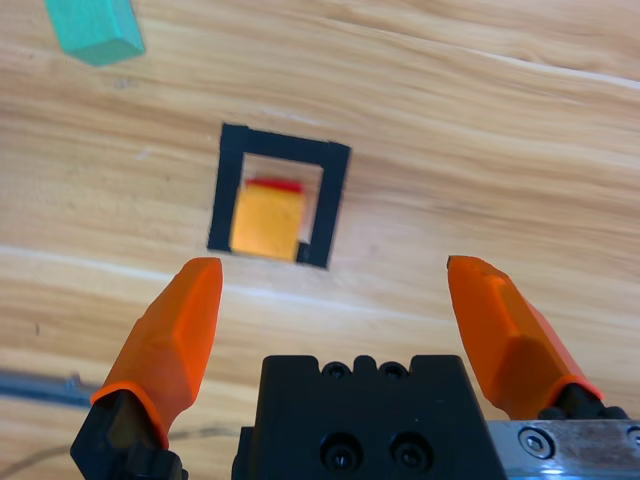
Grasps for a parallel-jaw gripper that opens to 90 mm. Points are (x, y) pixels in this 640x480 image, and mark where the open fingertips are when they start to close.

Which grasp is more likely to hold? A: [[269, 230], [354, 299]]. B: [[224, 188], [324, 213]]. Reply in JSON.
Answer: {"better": "B", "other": "finger_hits_object"}

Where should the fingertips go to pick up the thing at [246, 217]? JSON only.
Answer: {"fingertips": [[227, 211], [316, 226]]}

